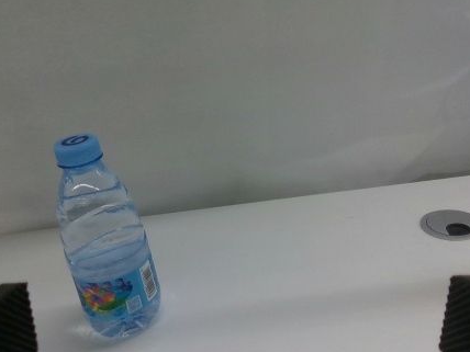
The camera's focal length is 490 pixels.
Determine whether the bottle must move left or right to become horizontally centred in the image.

Right.

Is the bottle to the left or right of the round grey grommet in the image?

Left.

